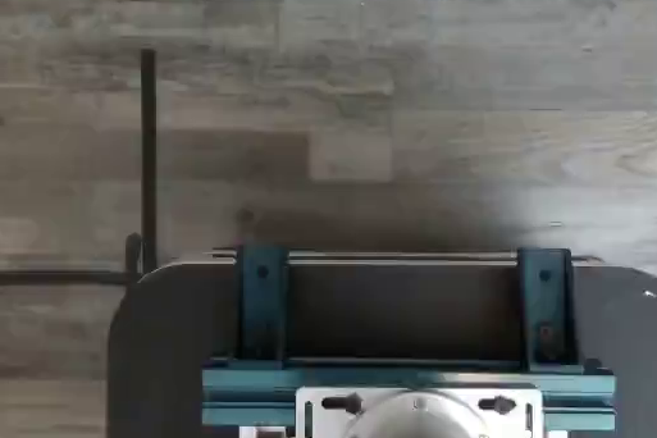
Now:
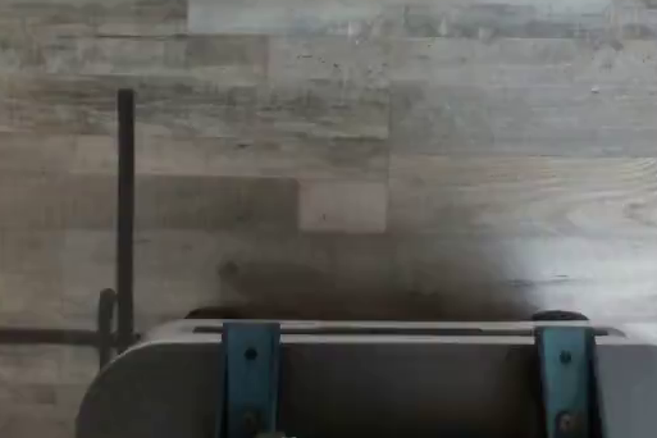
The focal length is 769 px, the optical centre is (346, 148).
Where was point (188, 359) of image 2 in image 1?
[207, 279]
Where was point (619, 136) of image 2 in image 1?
[611, 90]
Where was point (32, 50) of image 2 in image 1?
[60, 13]
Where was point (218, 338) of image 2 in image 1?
[233, 260]
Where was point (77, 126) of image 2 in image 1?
[103, 83]
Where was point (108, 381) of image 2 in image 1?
[136, 293]
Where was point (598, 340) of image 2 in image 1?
[576, 262]
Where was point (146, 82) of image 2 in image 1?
[166, 43]
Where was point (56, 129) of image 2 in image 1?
[84, 87]
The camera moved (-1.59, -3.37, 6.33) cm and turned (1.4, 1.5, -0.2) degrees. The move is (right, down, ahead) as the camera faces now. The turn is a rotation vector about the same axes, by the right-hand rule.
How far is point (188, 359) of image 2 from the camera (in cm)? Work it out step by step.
In image 1: (207, 279)
Lens distortion: small
Corrected for the turn = (207, 279) rotated by (-1.4, -1.5, 0.2) degrees = (185, 299)
Shift in y = 299 - 359 = -60 px
Pixels from centre = 299 - 148 = 151 px
Depth = (focal length * move down - pixels from centre * move ahead) / shift = (769 * (-3.37) - 151 * 6.33) / (-60) = (-2591.53 - 955.83) / (-60) = -3547.36 / (-60) = 59.1 cm
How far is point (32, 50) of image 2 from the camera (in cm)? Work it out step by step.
In image 1: (60, 13)
Lens distortion: small
Corrected for the turn = (60, 13) rotated by (-1.4, -1.5, 0.2) degrees = (39, 30)
Shift in y = 30 - 50 = -20 px
Pixels from centre = 30 - 148 = -118 px
Depth = (focal length * move down - pixels from centre * move ahead) / shift = (769 * (-3.37) - (-118) * 6.33) / (-20) = (-2591.53 - (-746.94)) / (-20) = -1844.59 / (-20) = 92.2 cm
